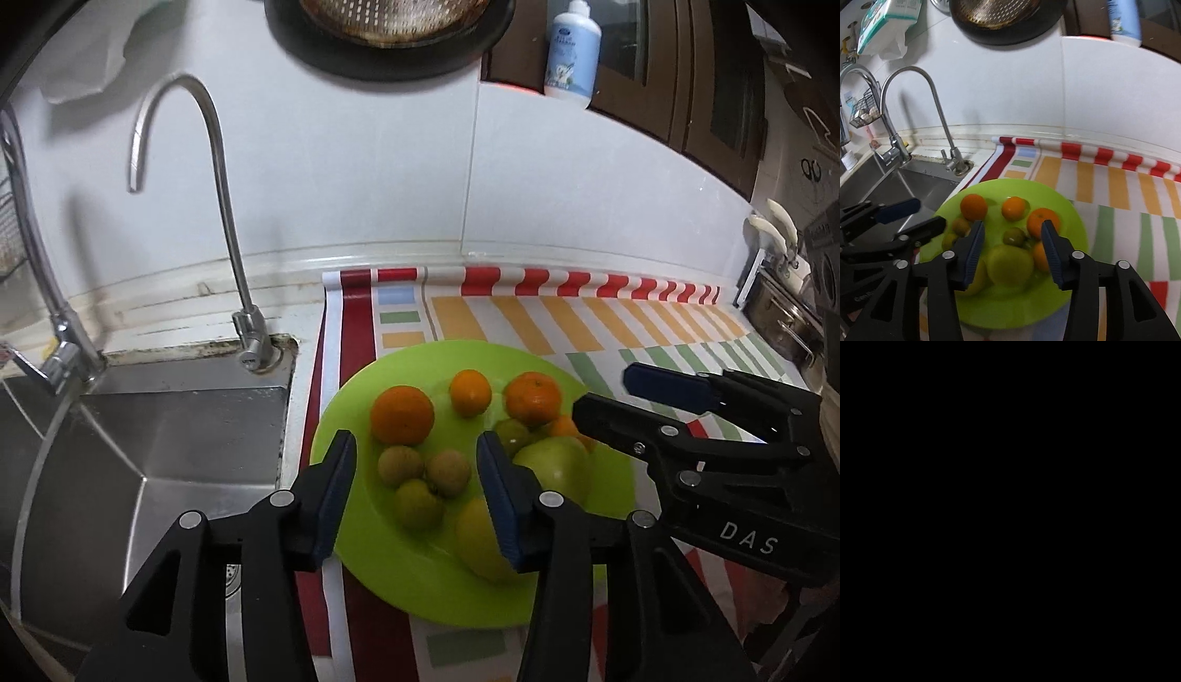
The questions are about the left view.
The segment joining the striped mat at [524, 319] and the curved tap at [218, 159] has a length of 33 centimeters.
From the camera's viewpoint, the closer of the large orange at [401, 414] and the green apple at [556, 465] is the green apple.
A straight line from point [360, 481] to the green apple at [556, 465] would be 11 centimeters long.
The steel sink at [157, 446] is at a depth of 22 centimeters.
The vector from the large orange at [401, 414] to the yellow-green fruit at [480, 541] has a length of 9 centimeters.
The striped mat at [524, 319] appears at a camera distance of 34 centimeters.
